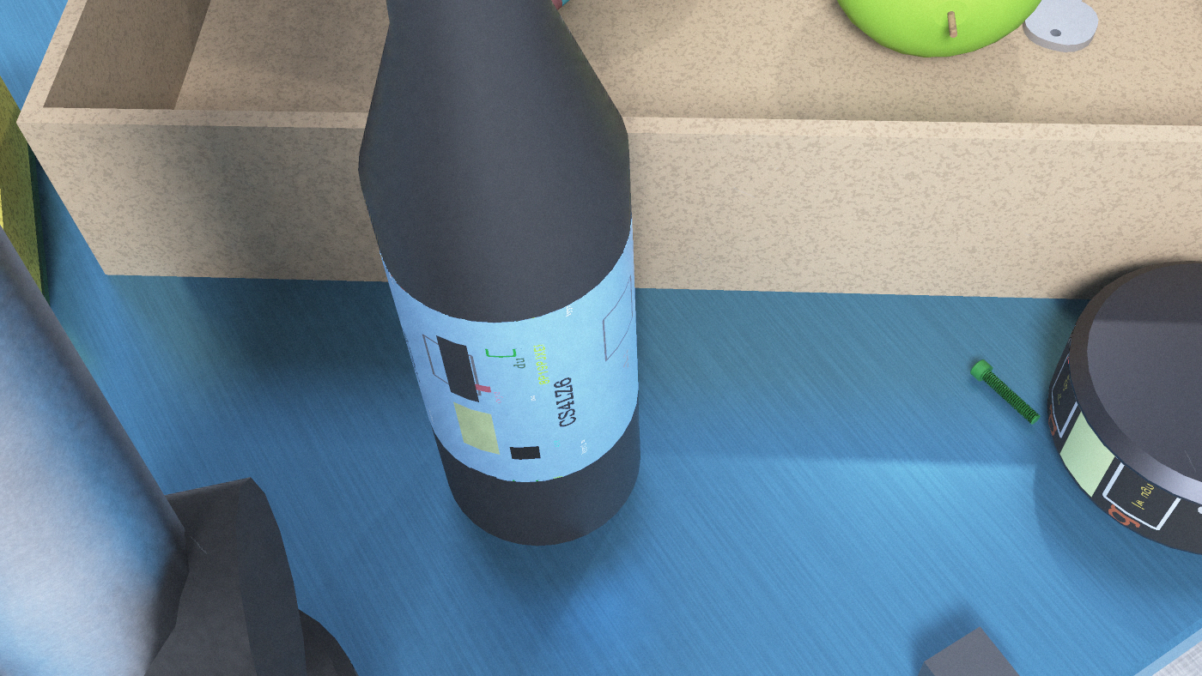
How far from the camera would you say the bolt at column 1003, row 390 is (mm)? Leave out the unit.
405
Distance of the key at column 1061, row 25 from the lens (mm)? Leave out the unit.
491
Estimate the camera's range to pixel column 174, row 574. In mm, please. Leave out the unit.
246
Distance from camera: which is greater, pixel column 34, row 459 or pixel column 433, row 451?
pixel column 433, row 451
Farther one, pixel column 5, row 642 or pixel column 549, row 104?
pixel column 549, row 104
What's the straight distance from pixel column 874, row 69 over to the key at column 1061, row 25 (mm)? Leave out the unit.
73
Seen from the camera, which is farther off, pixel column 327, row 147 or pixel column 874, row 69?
pixel column 874, row 69
